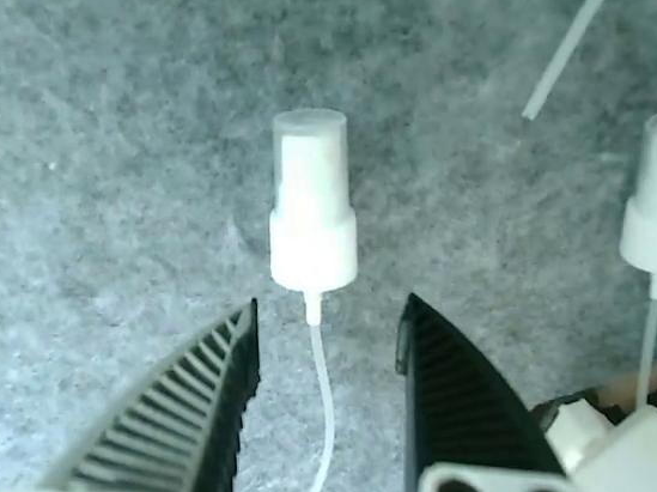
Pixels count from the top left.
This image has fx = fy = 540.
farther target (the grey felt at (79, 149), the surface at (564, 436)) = surface at (564, 436)
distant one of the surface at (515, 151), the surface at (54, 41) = surface at (515, 151)
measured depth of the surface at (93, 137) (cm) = 12.6
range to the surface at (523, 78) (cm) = 14.2
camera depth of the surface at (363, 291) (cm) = 16.6
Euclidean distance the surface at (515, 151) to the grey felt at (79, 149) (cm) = 11.3
